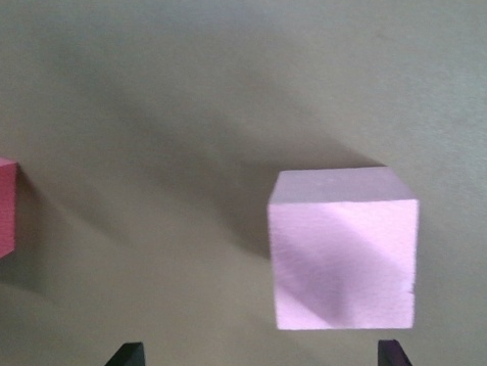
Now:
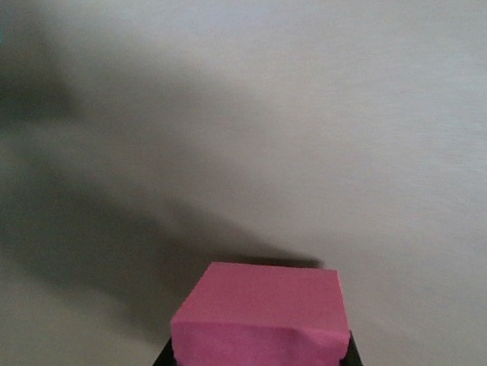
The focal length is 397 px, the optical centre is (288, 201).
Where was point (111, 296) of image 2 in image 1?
out of view
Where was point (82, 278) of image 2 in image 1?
out of view
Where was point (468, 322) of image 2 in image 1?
[164, 253]
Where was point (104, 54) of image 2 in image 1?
out of view
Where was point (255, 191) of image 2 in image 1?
out of view
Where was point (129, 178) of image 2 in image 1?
out of view
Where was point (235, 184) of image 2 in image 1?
out of view
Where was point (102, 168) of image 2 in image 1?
out of view
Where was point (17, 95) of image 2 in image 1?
out of view
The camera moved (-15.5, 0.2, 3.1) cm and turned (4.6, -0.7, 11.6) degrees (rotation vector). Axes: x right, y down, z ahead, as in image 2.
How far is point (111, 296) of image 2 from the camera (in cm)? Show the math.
Same point in image 1: out of view, so can't triangulate
Depth ~ 20.7 cm
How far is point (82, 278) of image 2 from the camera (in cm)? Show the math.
Same point in image 1: out of view, so can't triangulate
Depth ~ 20.5 cm
